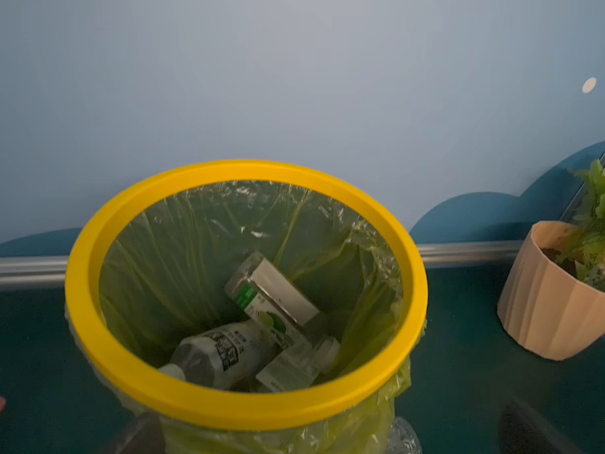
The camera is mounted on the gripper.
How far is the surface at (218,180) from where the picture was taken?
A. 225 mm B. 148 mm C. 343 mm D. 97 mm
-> C
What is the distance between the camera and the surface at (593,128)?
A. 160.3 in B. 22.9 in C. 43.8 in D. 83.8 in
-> B
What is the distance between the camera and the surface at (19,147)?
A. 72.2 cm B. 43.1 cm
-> B
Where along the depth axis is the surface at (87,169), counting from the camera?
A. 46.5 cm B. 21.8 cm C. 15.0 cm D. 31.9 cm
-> A
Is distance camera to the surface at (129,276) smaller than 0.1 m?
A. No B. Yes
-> A
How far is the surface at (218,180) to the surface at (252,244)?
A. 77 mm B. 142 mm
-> A
